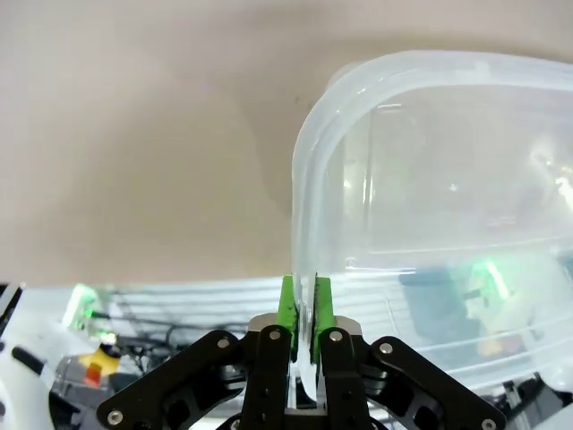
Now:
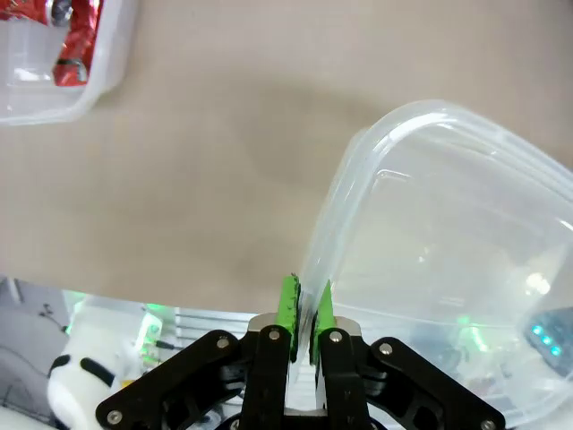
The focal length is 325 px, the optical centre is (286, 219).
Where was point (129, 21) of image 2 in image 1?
out of view
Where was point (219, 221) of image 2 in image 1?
[11, 185]
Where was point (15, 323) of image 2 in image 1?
hidden
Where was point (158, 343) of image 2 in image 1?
[93, 314]
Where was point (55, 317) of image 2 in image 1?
hidden
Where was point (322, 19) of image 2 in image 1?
out of view
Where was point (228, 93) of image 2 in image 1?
out of view
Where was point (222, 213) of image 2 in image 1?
[8, 175]
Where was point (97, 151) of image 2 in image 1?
out of view
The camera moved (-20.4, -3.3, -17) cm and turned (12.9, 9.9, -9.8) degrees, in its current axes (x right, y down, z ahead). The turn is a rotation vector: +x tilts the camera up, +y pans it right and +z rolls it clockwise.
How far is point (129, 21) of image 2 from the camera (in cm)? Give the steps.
Match in image 1: out of view, so can't triangulate
Estimated depth ≈ 25.0 cm
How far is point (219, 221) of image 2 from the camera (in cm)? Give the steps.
Match in image 1: (11, 185)
Lens distortion: too large to triangulate
Estimated depth ≈ 34.7 cm
